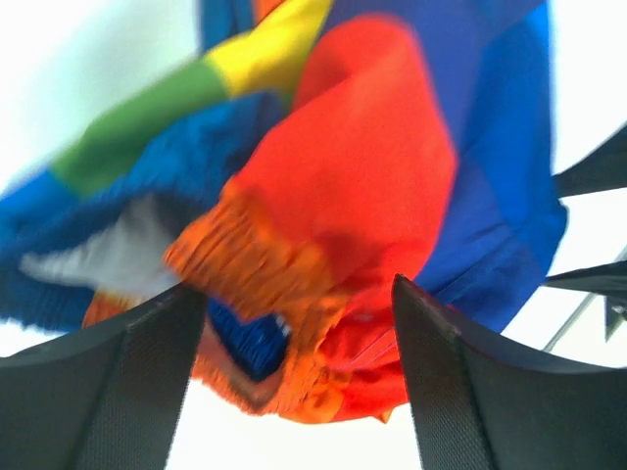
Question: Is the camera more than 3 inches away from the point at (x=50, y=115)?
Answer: Yep.

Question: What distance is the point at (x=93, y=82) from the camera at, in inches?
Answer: 6.1 inches.

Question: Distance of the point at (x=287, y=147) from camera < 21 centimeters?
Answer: Yep.

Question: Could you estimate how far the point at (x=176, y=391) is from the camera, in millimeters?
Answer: 118 millimeters.

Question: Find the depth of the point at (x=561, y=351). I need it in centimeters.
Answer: 47.7 centimeters.

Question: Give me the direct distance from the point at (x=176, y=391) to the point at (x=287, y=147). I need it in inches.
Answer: 3.3 inches.

